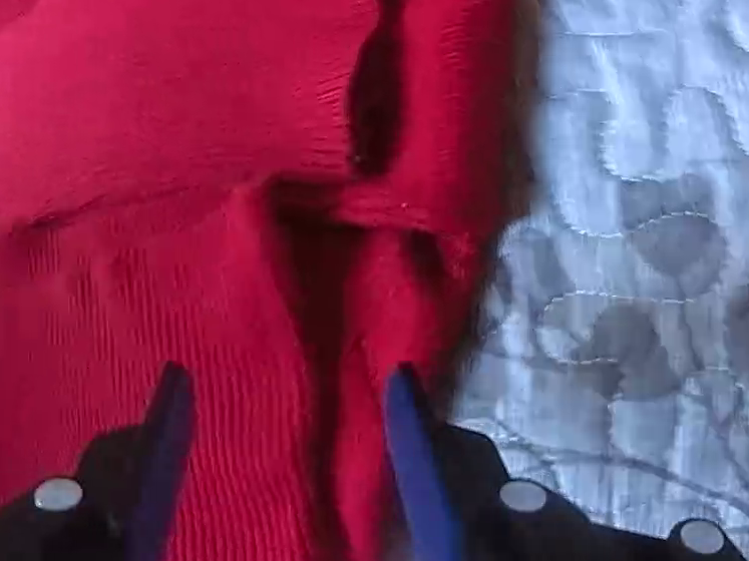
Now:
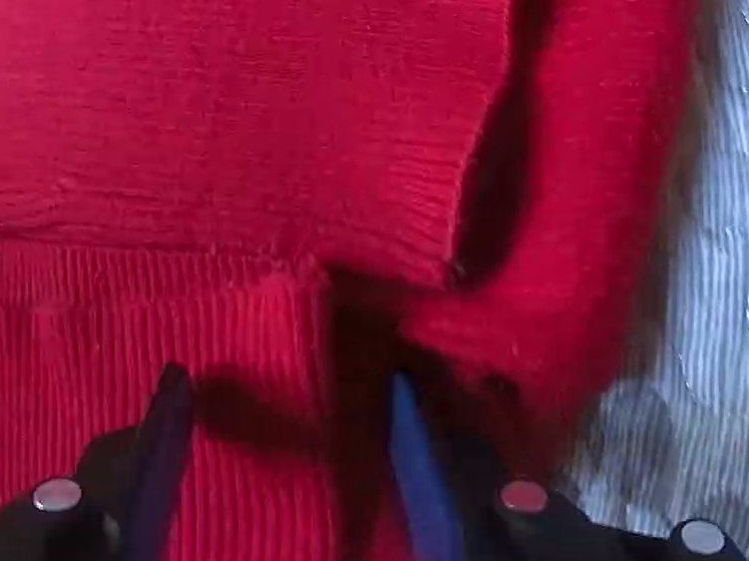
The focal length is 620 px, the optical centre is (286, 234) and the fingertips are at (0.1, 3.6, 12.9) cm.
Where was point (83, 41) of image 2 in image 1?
[100, 73]
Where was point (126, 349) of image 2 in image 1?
[159, 278]
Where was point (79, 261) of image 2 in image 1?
[121, 226]
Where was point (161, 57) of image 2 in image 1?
[152, 72]
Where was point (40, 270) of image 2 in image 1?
[95, 240]
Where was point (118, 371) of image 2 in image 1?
[155, 295]
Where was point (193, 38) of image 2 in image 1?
[171, 54]
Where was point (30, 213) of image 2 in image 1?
[78, 199]
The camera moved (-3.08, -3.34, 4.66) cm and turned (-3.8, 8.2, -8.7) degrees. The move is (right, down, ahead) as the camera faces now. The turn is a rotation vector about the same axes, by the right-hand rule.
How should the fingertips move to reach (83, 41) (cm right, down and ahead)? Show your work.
Same point in image 1: (100, 73)
Lens distortion: significant, but it mostly cancels in the depth
Without the rotation = (100, 73) rotated by (3.8, -8.2, 8.7) degrees = (26, -17)
Shift in y = -17 − 41 = -58 px
Pixels from centre = -17 − 234 = -251 px
Depth = (focal length × move down − pixels from centre × move ahead) / shift = (620 × (-3.34) − (-251) × 4.66) / (-58) = (-2070.8 − (-1169.66)) / (-58) = -901.14 / (-58) = 15.5 cm
Right of the camera ≈ -5.5 cm
Down from the camera ≈ -5.2 cm
Offset = (right, down, depth) − fingertips = (-5.5, -5.2, 15.5) − (0.1, 3.6, 12.9) = (-5.6, -8.8, 2.6) cm
If I closed now, would that point be between the fingertips? no
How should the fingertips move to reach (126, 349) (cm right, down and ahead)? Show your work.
Same point in image 1: (159, 278)
Lens distortion: small
Without the rotation = (159, 278) rotated by (3.8, -8.2, 8.7) degrees = (61, 210)
Shift in y = 210 − 349 = -139 px
Pixels from centre = 210 − 234 = -24 px
Depth = (focal length × move down − pixels from centre × move ahead) / shift = (620 × (-3.34) − (-24) × 4.66) / (-139) = (-2070.8 − (-111.84)) / (-139) = -1958.96 / (-139) = 14.1 cm
Right of the camera ≈ -3.8 cm
Down from the camera ≈ 2.7 cm
Offset = (right, down, depth) − fingertips = (-3.8, 2.7, 14.1) − (0.1, 3.6, 12.9) = (-3.9, -0.9, 1.2) cm
If I closed now, would that point be between the fingertips? maybe
